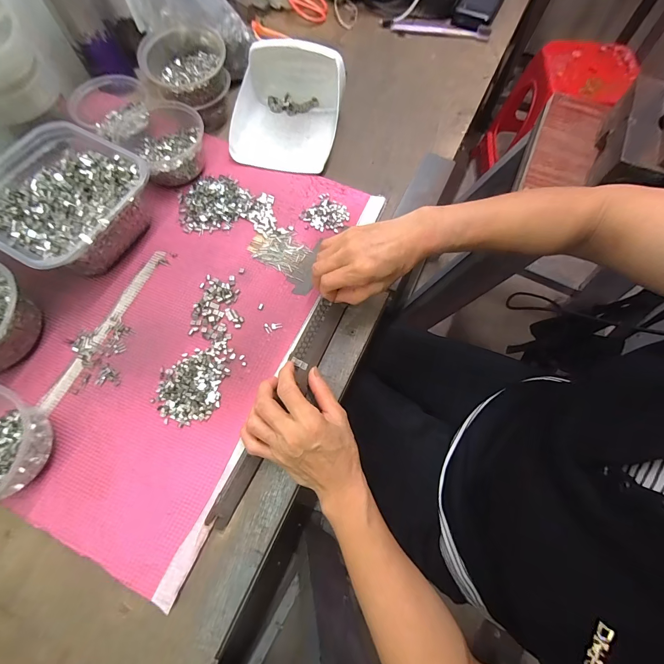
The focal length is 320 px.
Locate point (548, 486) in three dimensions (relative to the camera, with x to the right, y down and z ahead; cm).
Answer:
(17.9, 12.7, 26.7)

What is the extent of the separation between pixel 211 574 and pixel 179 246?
0.380 metres

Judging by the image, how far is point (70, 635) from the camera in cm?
29.7

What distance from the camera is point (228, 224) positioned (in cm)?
44.4

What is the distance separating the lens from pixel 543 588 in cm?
23.7

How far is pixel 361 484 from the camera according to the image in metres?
0.320

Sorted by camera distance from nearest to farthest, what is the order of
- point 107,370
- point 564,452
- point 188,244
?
point 564,452 → point 107,370 → point 188,244

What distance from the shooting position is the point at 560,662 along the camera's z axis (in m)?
0.207

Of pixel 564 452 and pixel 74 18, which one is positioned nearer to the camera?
pixel 564 452

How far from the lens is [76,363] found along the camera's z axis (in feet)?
1.234

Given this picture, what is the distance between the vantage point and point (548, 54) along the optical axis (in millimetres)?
975

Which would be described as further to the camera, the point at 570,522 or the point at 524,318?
the point at 524,318

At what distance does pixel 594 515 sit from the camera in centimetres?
21.9

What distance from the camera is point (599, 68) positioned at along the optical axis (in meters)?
0.971

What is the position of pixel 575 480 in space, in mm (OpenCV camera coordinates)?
(184, 112, 245)

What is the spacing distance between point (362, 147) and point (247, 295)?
0.309 meters

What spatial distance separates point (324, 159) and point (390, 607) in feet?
1.772

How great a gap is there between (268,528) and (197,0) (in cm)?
68.1

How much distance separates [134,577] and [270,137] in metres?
0.577

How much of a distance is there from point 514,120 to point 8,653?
180.7cm

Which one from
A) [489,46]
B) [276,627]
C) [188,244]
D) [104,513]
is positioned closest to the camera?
[104,513]

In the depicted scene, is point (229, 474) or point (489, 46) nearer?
point (229, 474)

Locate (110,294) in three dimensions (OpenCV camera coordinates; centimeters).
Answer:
(-27.9, -4.8, 40.9)
